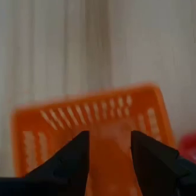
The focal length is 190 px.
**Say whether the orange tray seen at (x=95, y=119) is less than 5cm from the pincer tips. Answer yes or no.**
No.

